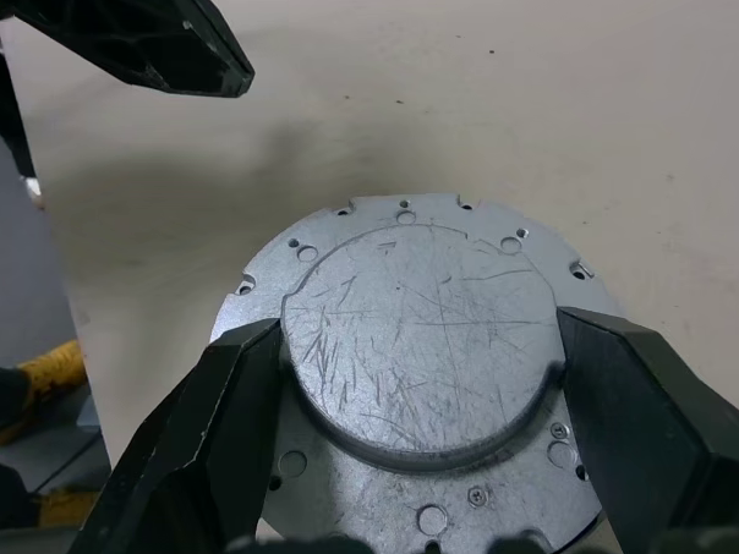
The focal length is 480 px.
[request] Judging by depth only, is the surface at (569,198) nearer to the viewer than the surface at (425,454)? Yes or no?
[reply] No.
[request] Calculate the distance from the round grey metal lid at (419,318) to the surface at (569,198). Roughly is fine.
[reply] 94mm.
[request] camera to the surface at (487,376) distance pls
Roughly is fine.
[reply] 90mm.
